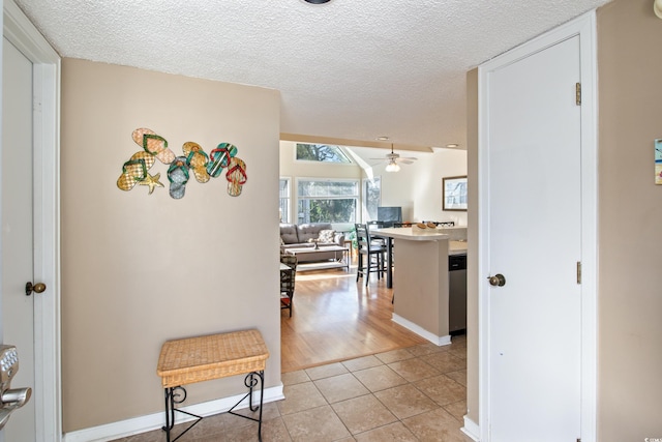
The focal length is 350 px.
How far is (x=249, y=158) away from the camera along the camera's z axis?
2357 millimetres

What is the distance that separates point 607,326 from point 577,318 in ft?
0.38

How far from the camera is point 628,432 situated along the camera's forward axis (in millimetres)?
1387

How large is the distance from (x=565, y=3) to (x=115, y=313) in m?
2.74

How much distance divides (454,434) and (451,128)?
276 centimetres

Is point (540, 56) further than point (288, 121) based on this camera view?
No

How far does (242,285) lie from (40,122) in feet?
4.68

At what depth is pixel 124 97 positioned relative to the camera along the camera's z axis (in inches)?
81.3

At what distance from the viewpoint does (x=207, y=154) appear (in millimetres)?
2248

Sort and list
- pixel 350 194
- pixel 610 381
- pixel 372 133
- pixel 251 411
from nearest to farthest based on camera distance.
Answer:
pixel 610 381 → pixel 251 411 → pixel 372 133 → pixel 350 194

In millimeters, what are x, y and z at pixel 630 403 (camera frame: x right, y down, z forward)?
(1183, 719, 1377)

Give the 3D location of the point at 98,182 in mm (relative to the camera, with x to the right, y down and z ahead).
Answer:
(-1352, -223, 2029)

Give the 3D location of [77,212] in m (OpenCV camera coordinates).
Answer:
(-1.45, -0.05, 1.99)

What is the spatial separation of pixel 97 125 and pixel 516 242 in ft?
7.94

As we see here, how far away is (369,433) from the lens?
2088 mm

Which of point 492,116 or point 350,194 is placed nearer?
point 492,116

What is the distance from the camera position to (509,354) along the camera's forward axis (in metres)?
1.86

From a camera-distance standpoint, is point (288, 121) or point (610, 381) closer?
point (610, 381)

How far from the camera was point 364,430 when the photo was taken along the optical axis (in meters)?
2.12

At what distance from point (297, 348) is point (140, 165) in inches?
85.7

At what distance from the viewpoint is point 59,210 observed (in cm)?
192

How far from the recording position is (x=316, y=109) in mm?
2891

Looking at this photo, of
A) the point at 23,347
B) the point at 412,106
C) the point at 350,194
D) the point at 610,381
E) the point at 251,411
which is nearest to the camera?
the point at 610,381
